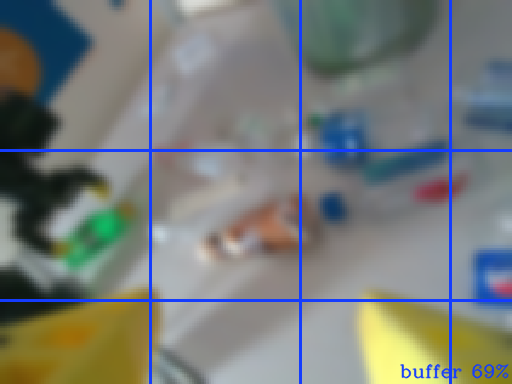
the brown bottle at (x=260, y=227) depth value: 0.357 m.
